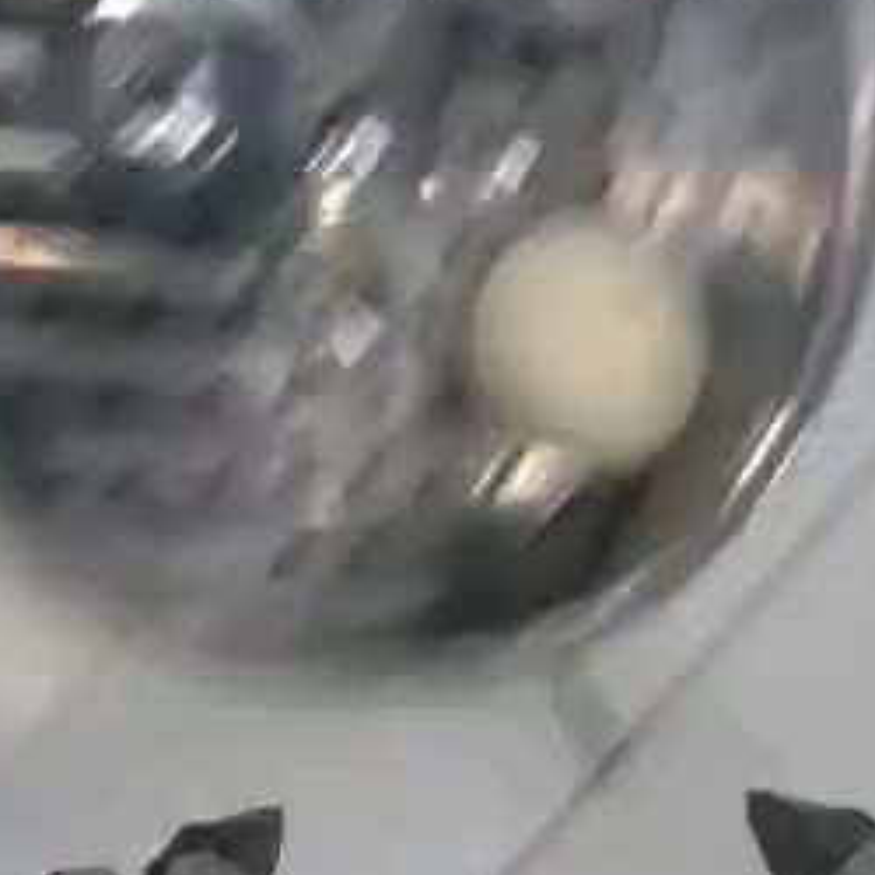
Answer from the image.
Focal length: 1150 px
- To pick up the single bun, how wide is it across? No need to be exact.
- roughly 7cm
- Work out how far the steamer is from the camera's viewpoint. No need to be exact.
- Somewhere near 30cm.
